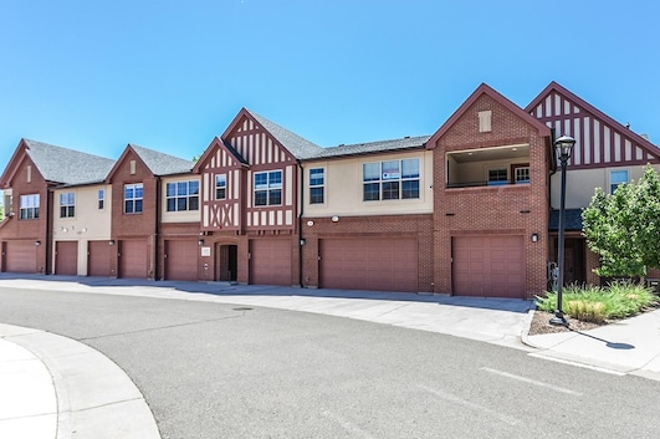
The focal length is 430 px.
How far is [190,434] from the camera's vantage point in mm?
4999

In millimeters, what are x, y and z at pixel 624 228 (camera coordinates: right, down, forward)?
(10275, 304, 14697)

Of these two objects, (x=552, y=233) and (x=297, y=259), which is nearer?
(x=552, y=233)

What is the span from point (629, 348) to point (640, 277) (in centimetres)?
1077

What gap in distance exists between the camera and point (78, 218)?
31032 millimetres

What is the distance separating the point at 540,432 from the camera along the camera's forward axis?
4860 millimetres

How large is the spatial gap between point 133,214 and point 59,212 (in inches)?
326

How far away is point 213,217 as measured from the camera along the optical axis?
24.6 metres

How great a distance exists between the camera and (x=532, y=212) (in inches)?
649

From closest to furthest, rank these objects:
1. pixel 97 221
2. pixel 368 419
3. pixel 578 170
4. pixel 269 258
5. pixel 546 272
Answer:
pixel 368 419
pixel 546 272
pixel 578 170
pixel 269 258
pixel 97 221

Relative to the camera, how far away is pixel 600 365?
777 cm

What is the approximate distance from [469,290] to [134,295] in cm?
1447

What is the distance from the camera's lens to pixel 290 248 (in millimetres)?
22964

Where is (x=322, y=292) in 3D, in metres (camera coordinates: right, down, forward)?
(-0.32, 3.35, 20.01)

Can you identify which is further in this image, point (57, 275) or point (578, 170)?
point (57, 275)

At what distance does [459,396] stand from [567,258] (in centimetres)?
1697

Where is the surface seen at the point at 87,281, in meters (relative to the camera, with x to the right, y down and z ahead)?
(-14.54, 3.72, 26.91)

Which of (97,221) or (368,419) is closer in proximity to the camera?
(368,419)

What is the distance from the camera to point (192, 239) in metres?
26.2

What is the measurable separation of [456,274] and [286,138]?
12.4m

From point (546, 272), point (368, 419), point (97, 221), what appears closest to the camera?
point (368, 419)

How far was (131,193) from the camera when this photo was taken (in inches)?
1120

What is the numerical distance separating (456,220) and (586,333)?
8.31 m
